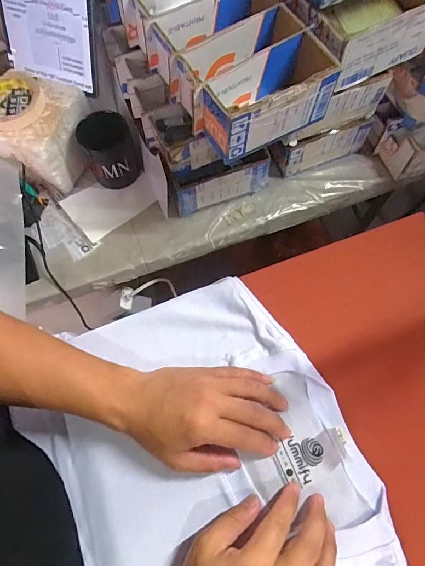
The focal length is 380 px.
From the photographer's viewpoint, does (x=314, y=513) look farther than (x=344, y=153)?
No

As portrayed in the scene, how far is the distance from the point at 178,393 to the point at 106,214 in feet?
1.256

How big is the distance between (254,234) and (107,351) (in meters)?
0.330

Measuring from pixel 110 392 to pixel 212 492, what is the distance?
13.9cm

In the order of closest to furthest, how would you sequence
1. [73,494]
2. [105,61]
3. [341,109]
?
[73,494], [341,109], [105,61]

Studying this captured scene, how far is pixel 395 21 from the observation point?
46.4 centimetres

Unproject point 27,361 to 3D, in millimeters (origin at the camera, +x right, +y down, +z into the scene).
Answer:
(-161, 68, 329)

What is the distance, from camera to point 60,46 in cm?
58.4

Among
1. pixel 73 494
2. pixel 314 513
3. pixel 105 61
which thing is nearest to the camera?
pixel 314 513

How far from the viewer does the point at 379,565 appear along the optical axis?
0.334m

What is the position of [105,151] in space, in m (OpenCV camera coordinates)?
(-0.161, -0.199, 0.571)

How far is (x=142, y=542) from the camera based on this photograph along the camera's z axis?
35.0 centimetres

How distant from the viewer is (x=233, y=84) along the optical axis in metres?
0.443

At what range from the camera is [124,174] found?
0.634 metres

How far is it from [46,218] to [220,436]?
490 millimetres

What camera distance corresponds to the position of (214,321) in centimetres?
42.6

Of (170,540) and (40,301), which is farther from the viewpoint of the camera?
(40,301)

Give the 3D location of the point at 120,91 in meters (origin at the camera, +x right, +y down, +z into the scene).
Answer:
(-0.148, -0.308, 0.607)

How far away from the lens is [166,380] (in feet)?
1.206

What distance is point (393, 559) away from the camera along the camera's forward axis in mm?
333

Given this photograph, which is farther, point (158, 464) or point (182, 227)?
point (182, 227)

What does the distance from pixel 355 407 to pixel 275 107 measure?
1.113 feet

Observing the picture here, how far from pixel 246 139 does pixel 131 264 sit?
27.3cm
